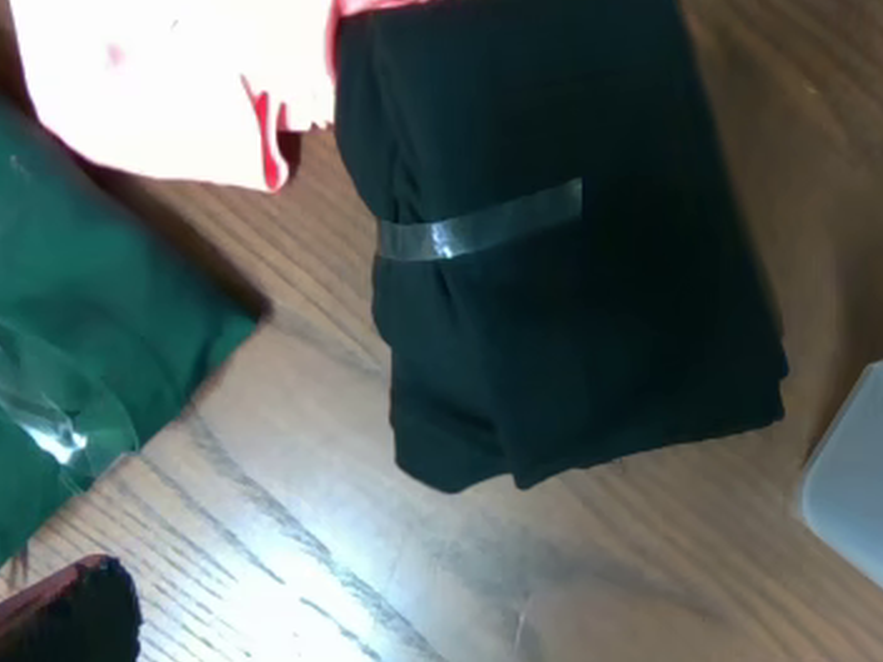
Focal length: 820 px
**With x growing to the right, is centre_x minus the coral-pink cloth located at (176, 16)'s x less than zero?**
no

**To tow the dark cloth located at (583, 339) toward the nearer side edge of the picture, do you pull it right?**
yes

